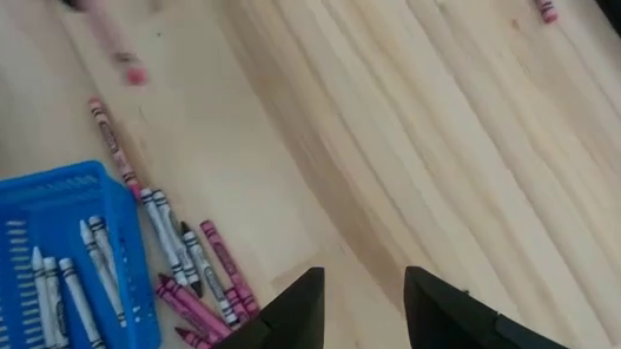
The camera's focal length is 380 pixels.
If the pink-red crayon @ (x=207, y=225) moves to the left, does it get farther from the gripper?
yes
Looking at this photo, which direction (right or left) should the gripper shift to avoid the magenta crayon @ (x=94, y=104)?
right
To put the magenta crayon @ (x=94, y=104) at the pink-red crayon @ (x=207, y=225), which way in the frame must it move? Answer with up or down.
down
